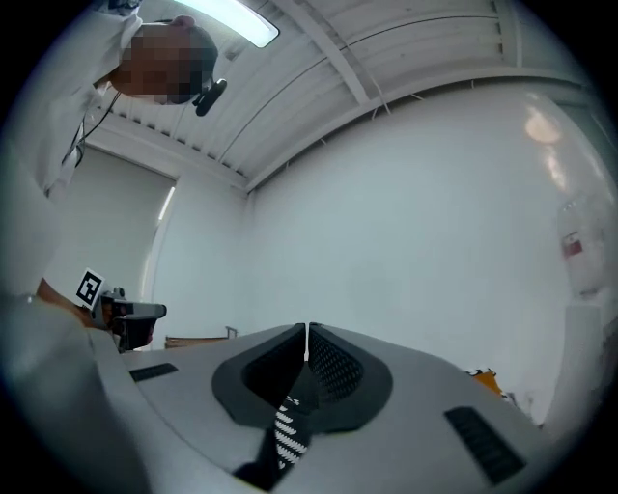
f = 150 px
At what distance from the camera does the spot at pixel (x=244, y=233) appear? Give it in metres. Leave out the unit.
1.916
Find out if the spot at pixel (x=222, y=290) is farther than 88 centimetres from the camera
yep
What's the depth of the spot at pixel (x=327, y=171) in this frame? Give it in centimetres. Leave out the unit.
131.5
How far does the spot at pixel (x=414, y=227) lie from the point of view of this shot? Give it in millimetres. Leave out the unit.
748
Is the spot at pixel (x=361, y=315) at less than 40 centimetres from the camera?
nope
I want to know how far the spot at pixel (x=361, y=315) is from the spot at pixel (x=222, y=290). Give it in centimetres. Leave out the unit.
155.3
